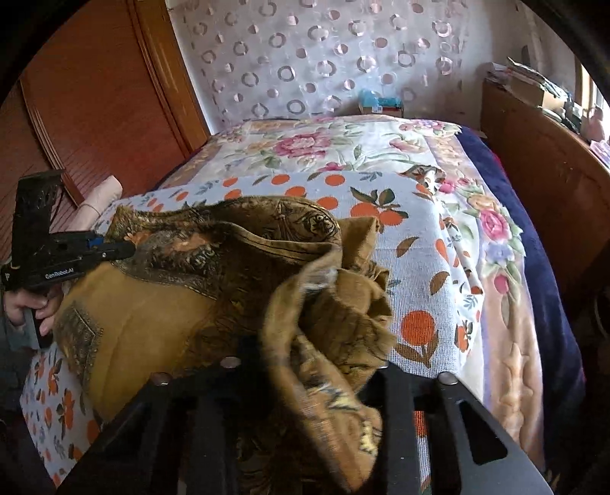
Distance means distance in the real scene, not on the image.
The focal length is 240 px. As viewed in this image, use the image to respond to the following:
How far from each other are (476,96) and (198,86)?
232.1 cm

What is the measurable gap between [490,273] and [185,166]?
4.295 ft

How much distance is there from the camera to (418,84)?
4.021 ft

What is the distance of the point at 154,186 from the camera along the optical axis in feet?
3.032

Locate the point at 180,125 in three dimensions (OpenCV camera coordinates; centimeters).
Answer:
(-69.1, -72.8, 101.5)

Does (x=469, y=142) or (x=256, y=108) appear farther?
(x=256, y=108)

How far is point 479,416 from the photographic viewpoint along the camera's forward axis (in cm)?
4.5

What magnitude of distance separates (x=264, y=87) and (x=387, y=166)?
144.4 centimetres

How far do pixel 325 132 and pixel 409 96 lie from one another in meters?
0.944

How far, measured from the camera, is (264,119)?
176.6cm

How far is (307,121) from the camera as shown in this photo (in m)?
1.210

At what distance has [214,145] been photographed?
112.9 centimetres

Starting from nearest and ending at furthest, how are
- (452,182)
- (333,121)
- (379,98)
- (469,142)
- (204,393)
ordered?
(204,393)
(452,182)
(469,142)
(333,121)
(379,98)

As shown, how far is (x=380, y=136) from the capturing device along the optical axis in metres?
0.917

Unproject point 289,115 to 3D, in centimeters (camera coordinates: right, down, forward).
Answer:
(-13.8, -118.0, 170.8)

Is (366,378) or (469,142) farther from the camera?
(469,142)

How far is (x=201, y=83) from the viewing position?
1.535m
